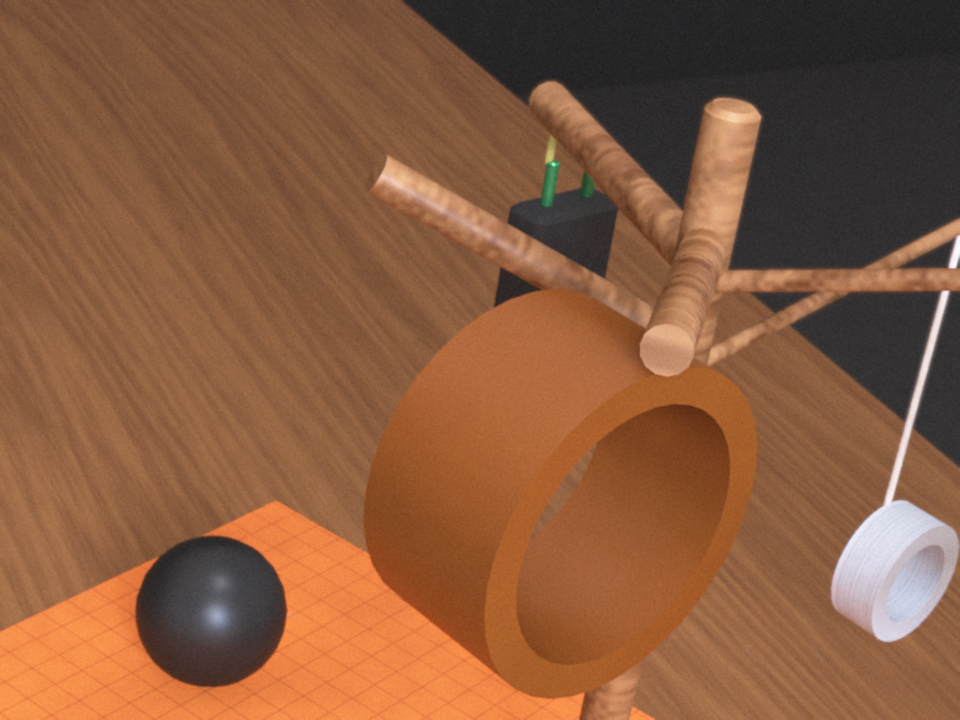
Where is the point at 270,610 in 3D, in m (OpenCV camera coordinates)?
(-0.077, 0.092, 0.756)

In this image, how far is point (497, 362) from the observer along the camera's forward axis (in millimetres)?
511

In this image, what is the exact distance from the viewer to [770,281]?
22.87 inches

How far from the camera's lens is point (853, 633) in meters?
0.874

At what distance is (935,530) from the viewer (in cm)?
72.7

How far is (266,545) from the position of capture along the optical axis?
0.868 metres

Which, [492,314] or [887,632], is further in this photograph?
[887,632]

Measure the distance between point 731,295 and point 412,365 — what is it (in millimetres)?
225

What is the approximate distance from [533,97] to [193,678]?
252 mm

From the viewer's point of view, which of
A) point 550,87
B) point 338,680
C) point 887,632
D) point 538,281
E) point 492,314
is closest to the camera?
point 492,314

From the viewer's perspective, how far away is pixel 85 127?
4.109 feet

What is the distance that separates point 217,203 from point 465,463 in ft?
2.309

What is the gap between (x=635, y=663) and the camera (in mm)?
555

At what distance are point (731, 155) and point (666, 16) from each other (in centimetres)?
310.3

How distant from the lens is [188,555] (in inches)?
29.72

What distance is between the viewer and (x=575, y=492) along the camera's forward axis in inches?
23.02

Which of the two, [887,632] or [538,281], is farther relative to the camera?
[887,632]

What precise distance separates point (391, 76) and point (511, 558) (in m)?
0.951

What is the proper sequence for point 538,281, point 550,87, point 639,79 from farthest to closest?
1. point 639,79
2. point 550,87
3. point 538,281

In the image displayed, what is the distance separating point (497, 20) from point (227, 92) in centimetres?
210.9

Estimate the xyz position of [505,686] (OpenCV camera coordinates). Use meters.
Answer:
(0.010, 0.128, 0.803)

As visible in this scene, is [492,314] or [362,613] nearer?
[492,314]

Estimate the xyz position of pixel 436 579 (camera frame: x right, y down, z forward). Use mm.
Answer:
(-11, 55, 511)
